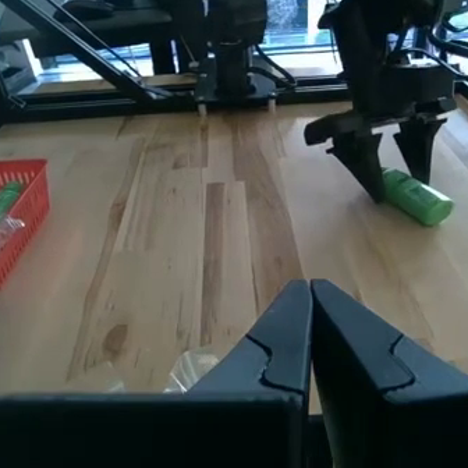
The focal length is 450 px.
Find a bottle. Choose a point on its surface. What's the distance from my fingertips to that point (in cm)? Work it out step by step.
Where the fingertips would meet: pixel (316, 293), depth ≈ 10.9 cm
Bottle: pixel (417, 197), depth ≈ 45.0 cm
Forward = object depth - fingertip depth = 45.0 - 10.9 = 34.1 cm
Right of the fingertips ≈ 13.4 cm
Down from the fingertips ≈ -3.8 cm
Straight-line distance = sqrt(forward^2 + right^2 + down^2) = sqrt(34.1^2 + 13.4^2 + (-3.8)^2) = 36.8 cm
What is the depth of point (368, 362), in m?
0.065
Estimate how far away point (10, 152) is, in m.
0.608
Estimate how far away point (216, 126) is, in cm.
65.8
